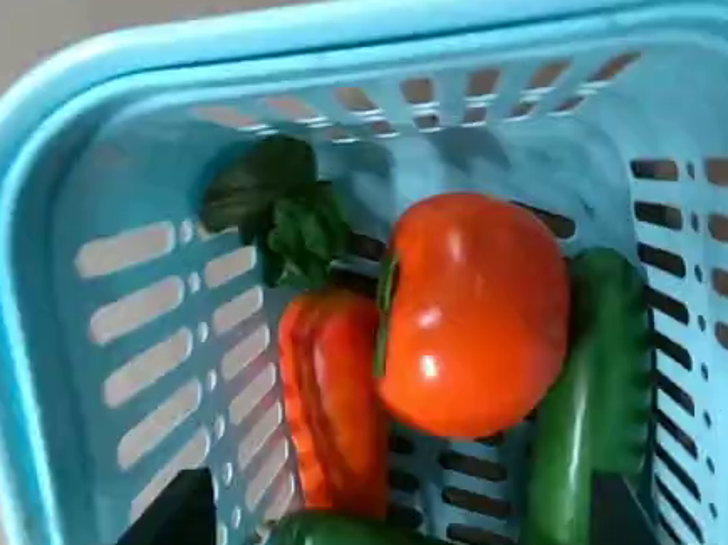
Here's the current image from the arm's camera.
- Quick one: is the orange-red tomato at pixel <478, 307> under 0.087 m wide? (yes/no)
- Yes
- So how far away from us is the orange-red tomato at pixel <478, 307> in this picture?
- 0.209 m
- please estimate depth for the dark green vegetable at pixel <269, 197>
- 0.238 m
